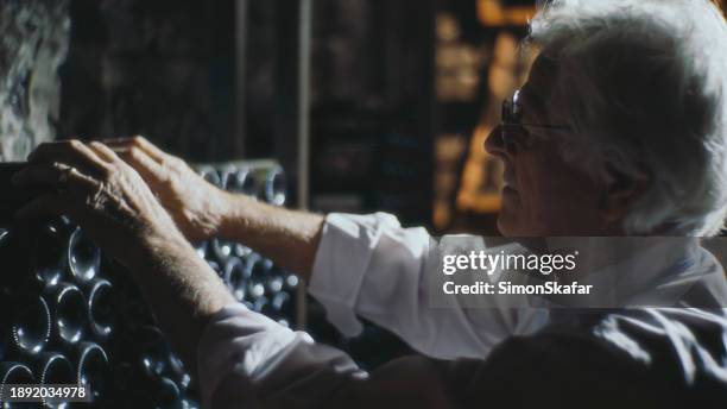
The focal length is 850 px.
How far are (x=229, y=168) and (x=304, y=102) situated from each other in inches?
24.9

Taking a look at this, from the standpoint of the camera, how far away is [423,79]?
3.32 m

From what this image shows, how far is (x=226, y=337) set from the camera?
1112 millimetres

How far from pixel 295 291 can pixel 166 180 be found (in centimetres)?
68

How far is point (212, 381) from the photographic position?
3.65 feet

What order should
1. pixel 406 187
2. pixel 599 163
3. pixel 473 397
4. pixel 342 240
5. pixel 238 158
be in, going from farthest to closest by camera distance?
1. pixel 406 187
2. pixel 238 158
3. pixel 342 240
4. pixel 599 163
5. pixel 473 397

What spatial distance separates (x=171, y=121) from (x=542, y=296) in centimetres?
107

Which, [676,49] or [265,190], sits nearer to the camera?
[676,49]

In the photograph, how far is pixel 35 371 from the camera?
3.82 ft

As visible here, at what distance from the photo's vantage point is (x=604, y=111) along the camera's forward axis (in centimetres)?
122

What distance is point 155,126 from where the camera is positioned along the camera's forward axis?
6.44 ft

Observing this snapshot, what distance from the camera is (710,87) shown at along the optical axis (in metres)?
1.21

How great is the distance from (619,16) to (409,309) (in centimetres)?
79

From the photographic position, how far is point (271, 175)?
206cm

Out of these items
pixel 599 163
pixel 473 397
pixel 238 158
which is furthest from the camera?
pixel 238 158

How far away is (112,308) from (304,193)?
1075mm

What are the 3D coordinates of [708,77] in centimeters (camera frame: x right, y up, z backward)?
(49, 18, -120)

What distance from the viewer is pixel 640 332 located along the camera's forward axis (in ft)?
3.59

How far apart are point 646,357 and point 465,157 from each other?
13.1 ft

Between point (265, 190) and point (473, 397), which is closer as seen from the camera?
point (473, 397)

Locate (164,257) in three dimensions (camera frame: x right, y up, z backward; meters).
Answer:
(-0.27, -0.07, -1.16)

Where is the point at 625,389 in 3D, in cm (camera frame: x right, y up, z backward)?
(32, -23, -105)

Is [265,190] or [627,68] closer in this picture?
[627,68]
